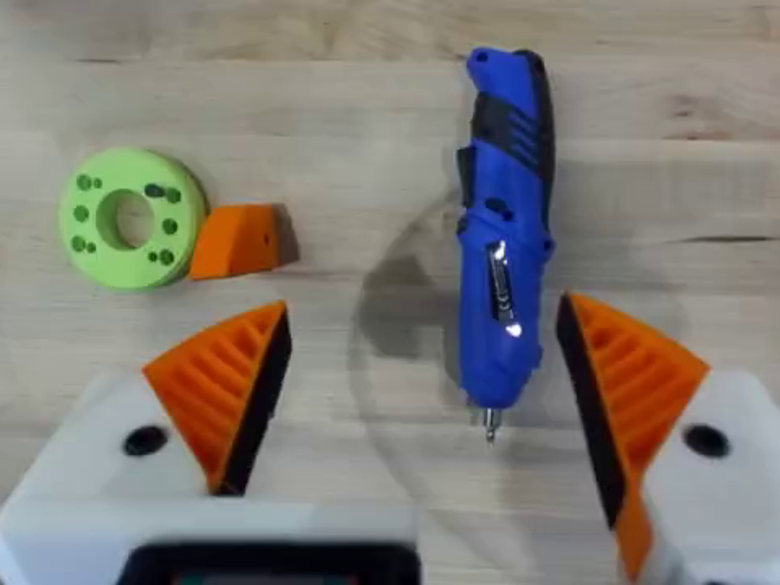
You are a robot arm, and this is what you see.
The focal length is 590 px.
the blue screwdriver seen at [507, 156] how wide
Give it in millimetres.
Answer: About 53 mm
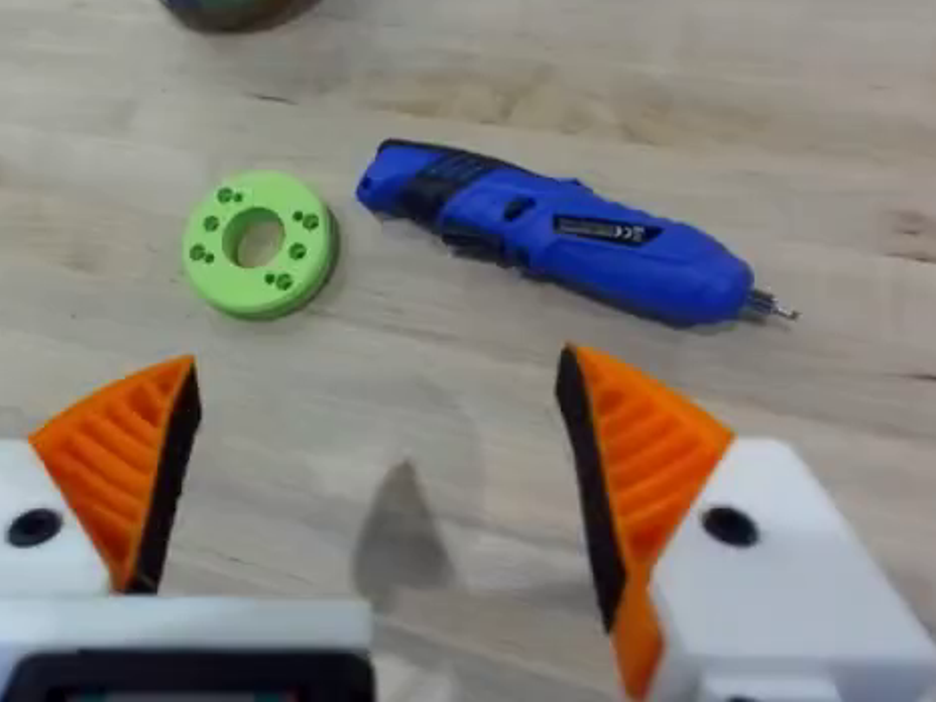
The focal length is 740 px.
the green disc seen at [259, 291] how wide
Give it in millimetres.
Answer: About 86 mm
